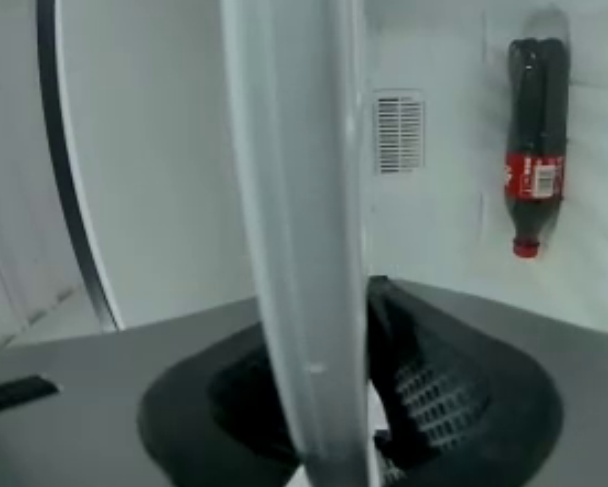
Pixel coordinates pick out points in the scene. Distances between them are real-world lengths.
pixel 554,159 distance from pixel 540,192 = 3.6 cm
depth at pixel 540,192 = 28.1 cm
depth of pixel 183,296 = 34.1 cm
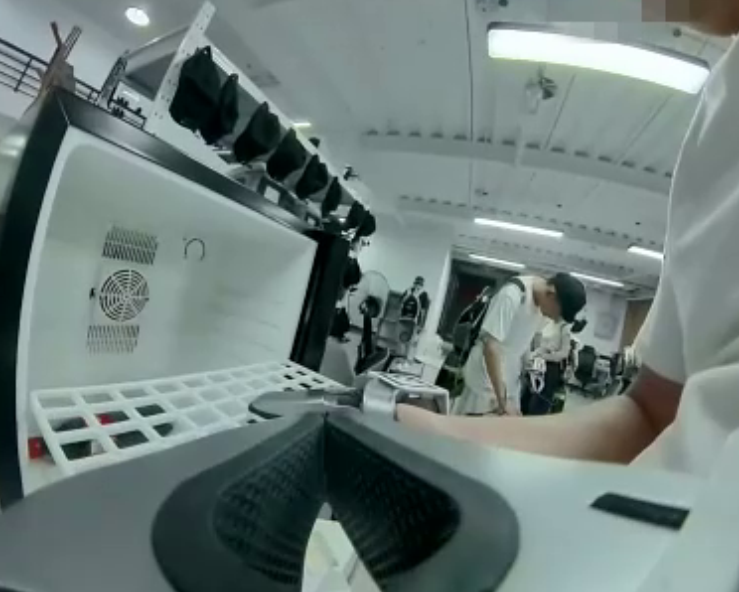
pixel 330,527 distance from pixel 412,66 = 262.5 cm
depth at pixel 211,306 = 51.4 cm
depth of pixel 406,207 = 434.8 cm
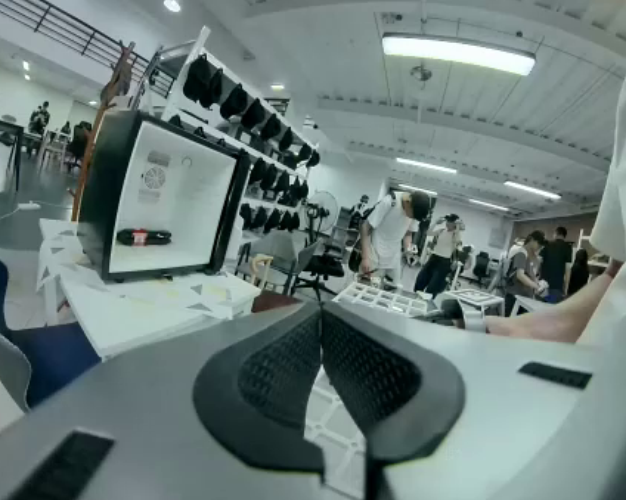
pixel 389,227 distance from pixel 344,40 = 196.2 cm
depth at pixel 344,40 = 162.2 cm
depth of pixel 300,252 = 213.9 cm
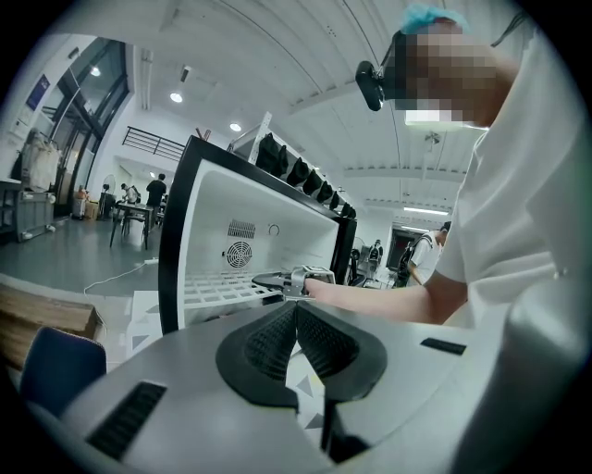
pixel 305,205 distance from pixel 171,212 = 22.2 cm
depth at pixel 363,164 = 255.1 cm
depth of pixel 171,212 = 11.2 cm
